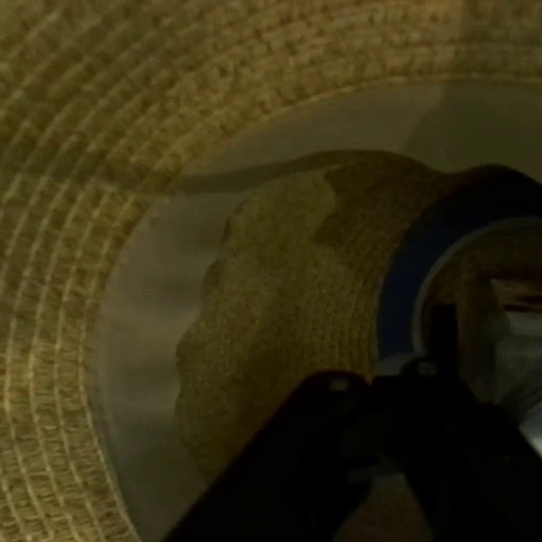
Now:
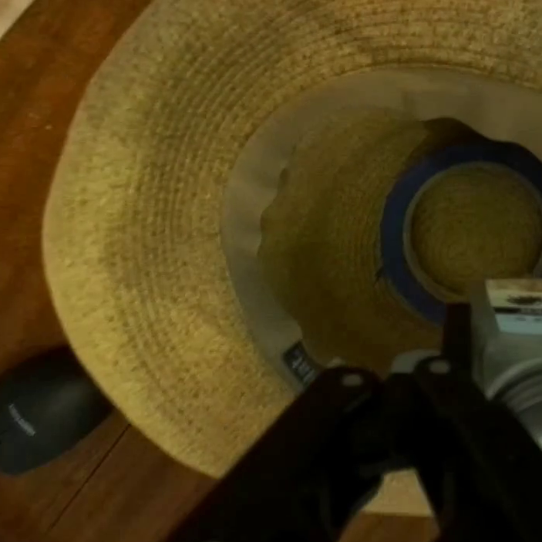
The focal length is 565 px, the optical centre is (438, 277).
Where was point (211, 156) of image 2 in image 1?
[51, 276]
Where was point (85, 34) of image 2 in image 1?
out of view
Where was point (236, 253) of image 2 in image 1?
[128, 433]
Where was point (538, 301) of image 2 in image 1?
moved
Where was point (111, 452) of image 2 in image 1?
out of view
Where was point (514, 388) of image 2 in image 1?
moved
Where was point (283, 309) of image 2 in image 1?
hidden
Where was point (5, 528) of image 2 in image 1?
out of view
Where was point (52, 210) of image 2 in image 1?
out of view
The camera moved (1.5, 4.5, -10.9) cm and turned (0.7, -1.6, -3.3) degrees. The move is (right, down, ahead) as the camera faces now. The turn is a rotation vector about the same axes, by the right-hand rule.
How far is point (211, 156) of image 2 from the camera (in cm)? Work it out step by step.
Same point in image 1: (51, 276)
Lens distortion: small
Corrected for the turn = (51, 276) rotated by (-0.7, 1.6, 3.3) degrees = (74, 261)
Disparity in x = 74 - 211 = -137 px
Pixels from centre = 74 - 438 = -364 px
Depth = (focal length * move right - pixels from centre * move ahead) / disparity = (565 * 1.5 - (-364) * (-10.9)) / (-137) = (847.5 - 3967.6) / (-137) = -3120.1 / (-137) = 22.8 cm
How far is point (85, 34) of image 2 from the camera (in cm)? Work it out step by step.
Same point in image 1: out of view, so can't triangulate
Depth ~ 32.4 cm
